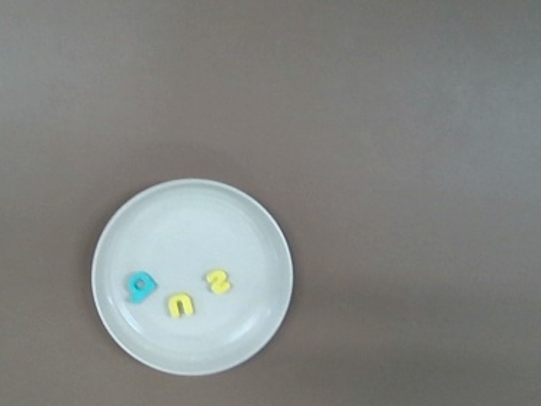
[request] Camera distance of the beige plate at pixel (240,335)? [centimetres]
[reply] The distance from the camera to the beige plate at pixel (240,335) is 57.0 cm.
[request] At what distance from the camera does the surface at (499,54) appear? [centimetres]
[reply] The range from the camera to the surface at (499,54) is 59.2 cm.
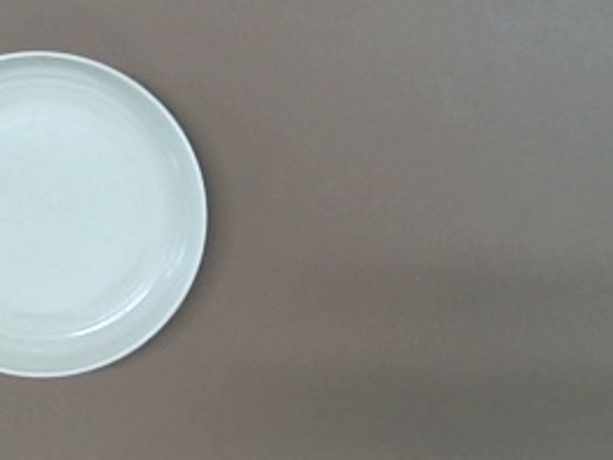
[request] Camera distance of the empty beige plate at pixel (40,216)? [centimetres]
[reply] The distance from the camera to the empty beige plate at pixel (40,216) is 53.2 cm.
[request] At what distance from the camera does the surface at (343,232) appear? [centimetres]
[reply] The range from the camera to the surface at (343,232) is 57.5 cm.
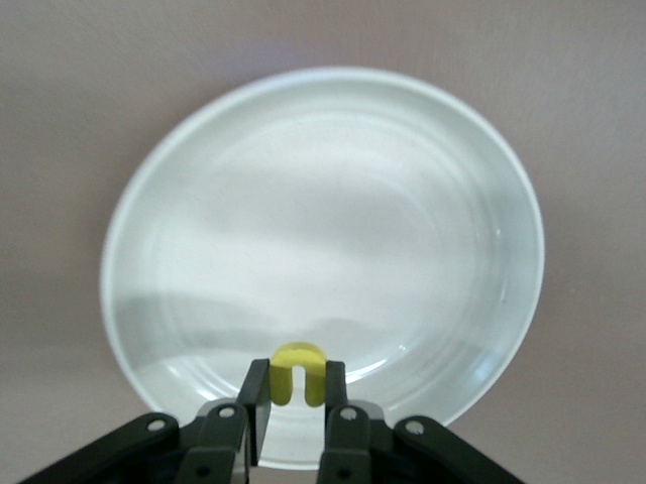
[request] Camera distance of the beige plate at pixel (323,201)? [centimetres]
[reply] The distance from the camera to the beige plate at pixel (323,201) is 17.8 cm.
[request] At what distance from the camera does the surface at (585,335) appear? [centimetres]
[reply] The range from the camera to the surface at (585,335) is 23.5 cm.
